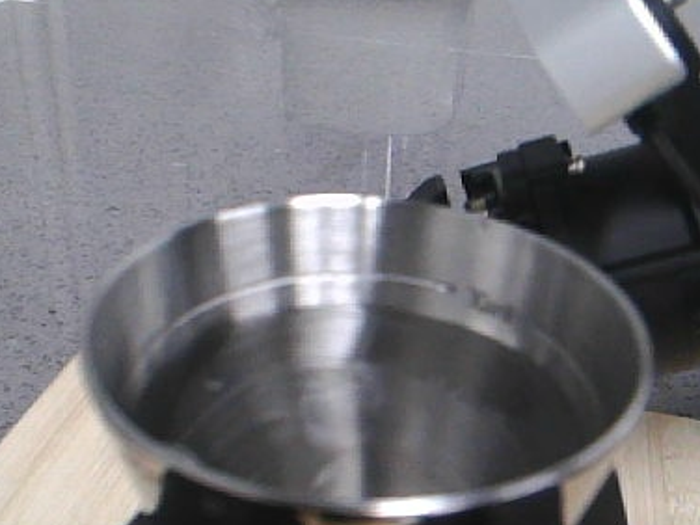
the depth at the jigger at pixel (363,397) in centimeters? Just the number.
9.9
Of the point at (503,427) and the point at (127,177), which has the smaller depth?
point at (503,427)
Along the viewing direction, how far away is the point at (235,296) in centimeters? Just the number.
9.9
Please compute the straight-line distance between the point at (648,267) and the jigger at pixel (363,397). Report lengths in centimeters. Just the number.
14.9
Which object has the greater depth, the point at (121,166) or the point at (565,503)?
point at (121,166)
